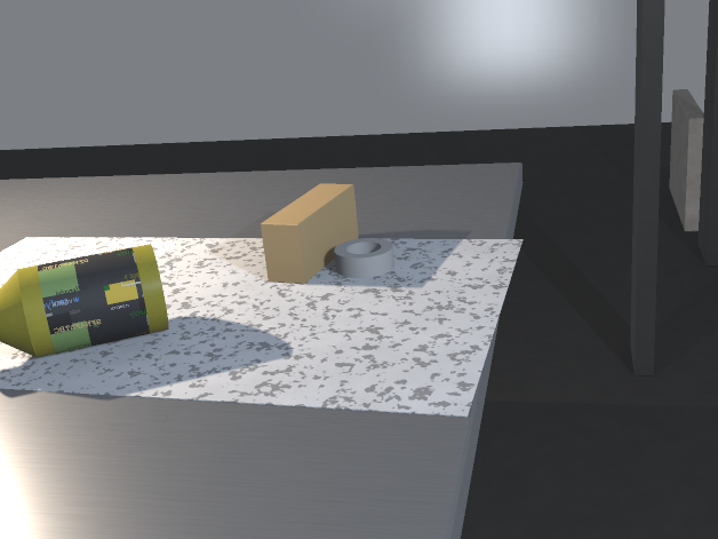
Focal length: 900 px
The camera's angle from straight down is 69 degrees.
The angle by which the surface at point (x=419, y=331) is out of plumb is 90 degrees.
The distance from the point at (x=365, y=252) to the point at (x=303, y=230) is 7 centimetres.
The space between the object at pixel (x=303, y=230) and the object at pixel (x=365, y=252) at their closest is 1 centimetre.
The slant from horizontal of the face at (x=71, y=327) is 81 degrees.
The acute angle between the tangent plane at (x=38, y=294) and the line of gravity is 40 degrees.
